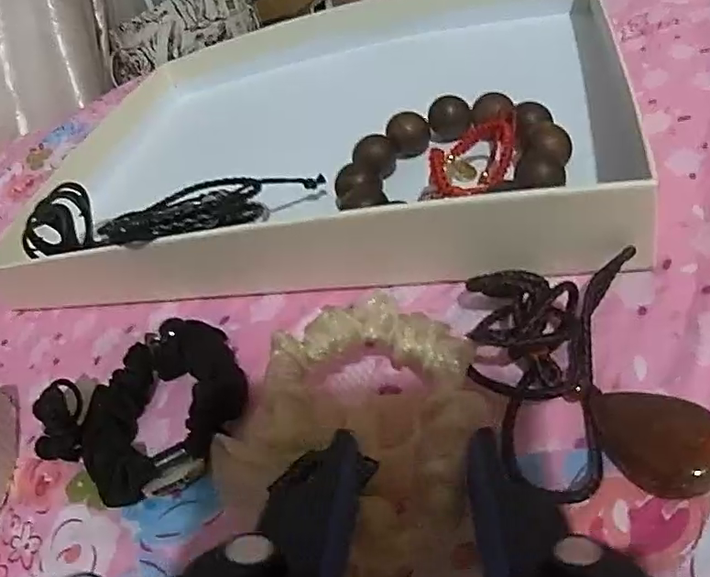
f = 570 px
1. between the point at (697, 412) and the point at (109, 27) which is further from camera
The point at (109, 27), I'd say.
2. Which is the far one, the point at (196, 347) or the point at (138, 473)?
The more distant is the point at (196, 347).
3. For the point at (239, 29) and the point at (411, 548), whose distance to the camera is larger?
I think the point at (239, 29).
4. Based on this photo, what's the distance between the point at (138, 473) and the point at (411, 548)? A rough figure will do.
roughly 9 centimeters
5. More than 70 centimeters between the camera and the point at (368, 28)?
no
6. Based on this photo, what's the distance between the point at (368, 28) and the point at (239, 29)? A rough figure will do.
My estimate is 52 centimeters.
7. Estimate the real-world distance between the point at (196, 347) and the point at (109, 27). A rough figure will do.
Roughly 82 centimeters in a straight line.
